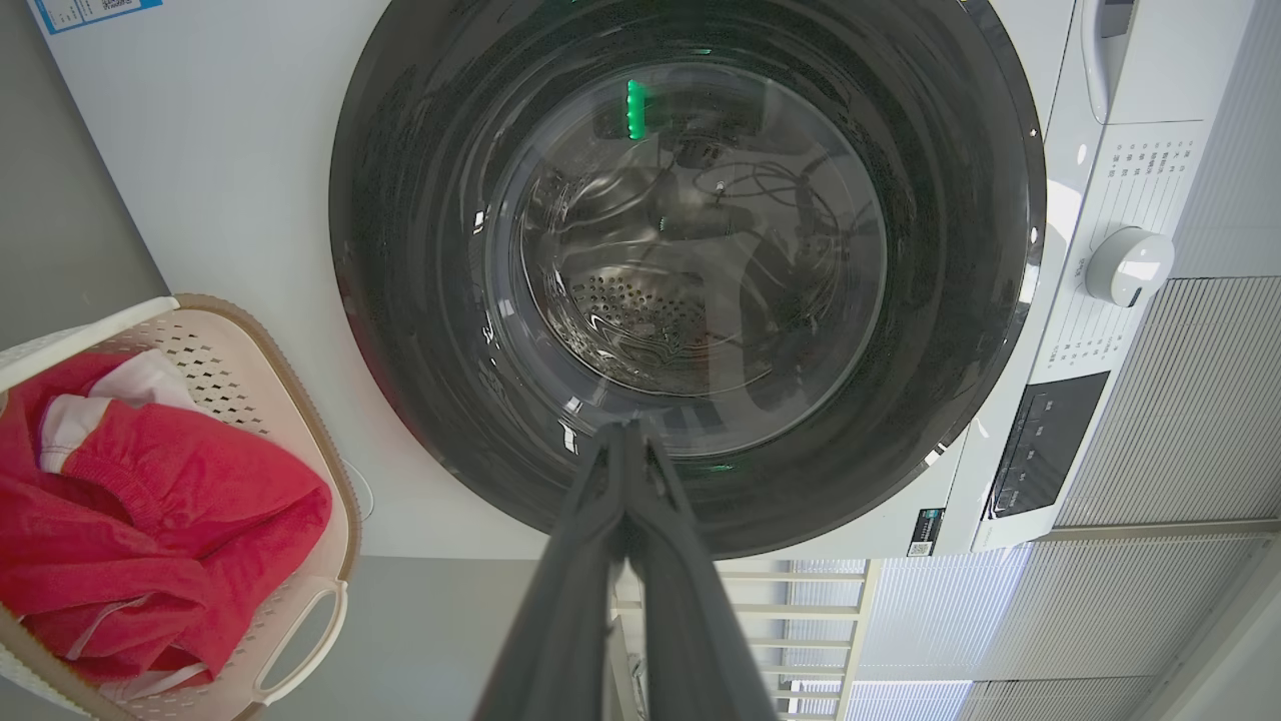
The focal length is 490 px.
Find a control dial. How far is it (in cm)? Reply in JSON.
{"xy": [1132, 263], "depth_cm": 30.8}
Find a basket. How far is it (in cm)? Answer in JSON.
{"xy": [242, 382], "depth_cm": 38.2}
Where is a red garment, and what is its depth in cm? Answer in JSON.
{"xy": [197, 507], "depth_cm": 33.8}
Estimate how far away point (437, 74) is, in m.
0.27
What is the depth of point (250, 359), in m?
0.37
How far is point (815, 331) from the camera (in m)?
0.37
